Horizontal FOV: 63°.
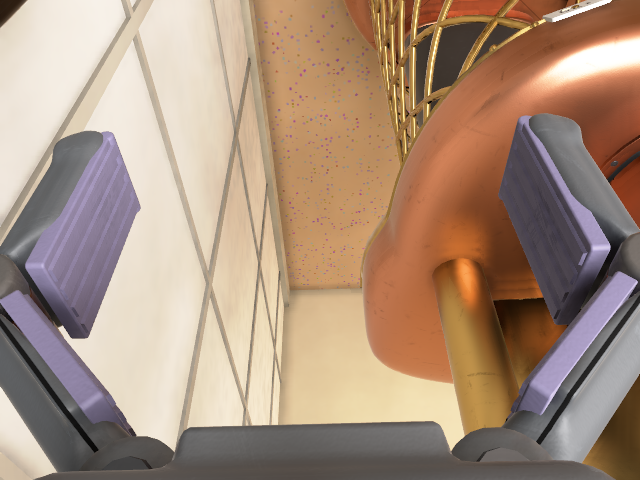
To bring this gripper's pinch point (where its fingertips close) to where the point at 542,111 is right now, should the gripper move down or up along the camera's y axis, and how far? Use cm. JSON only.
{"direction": "up", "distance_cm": 7.9}

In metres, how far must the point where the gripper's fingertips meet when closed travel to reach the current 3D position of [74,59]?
0.346

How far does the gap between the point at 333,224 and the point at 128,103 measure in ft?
4.386

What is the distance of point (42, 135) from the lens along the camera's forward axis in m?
0.353

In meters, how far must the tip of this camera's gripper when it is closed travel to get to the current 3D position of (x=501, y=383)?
0.350

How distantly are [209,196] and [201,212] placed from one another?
0.204 feet

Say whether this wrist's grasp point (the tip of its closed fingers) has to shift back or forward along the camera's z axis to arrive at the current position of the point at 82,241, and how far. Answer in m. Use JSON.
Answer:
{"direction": "back", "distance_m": 0.024}

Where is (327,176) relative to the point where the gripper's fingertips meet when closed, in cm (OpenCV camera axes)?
(2.5, -18.1, 153.8)

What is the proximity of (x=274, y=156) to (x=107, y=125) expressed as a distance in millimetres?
1169

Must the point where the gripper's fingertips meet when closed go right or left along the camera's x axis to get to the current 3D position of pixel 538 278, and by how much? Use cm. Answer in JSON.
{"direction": "right", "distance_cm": 4.9}

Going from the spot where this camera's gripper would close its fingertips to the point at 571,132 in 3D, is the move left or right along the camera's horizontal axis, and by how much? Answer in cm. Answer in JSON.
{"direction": "right", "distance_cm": 5.7}

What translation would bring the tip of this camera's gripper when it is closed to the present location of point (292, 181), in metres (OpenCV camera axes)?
(-0.087, -0.167, 1.551)

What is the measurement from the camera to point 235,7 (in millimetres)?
1143

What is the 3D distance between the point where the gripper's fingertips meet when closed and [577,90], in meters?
0.335

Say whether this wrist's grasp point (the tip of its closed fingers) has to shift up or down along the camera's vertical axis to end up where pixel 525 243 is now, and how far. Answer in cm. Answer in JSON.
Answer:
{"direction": "down", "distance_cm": 2.1}

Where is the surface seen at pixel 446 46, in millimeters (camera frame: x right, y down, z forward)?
(243, -372, 1015)

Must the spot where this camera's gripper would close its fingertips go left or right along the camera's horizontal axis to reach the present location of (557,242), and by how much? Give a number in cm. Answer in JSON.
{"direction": "right", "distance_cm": 4.9}

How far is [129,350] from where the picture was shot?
1.609 ft

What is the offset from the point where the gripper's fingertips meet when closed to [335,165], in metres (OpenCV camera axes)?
(0.049, -0.212, 1.507)

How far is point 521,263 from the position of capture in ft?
1.723
